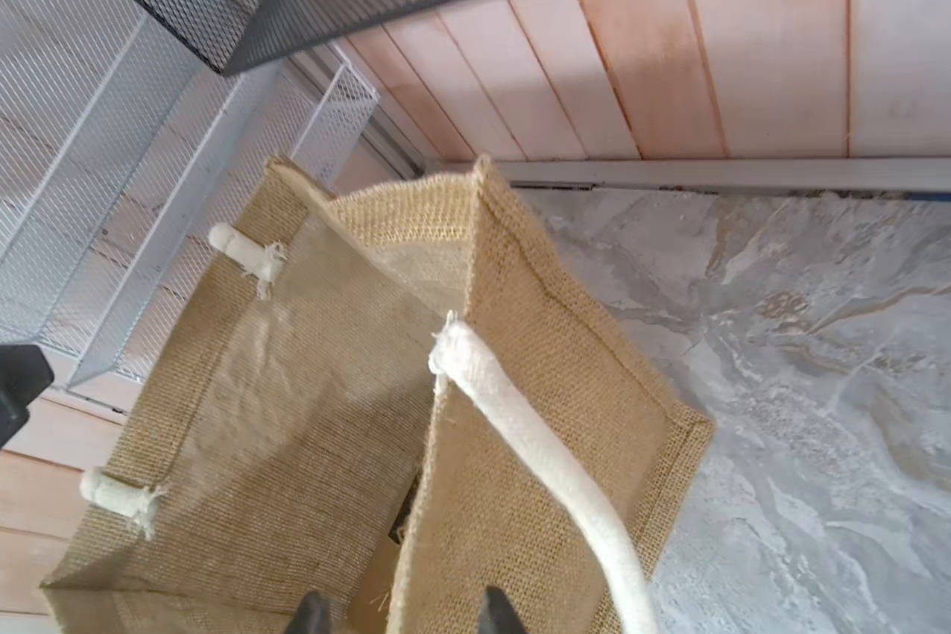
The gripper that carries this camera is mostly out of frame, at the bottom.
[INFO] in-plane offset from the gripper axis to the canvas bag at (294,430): left 6.9 cm; down 9.2 cm
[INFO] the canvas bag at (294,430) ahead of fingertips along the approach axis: 17.8 cm
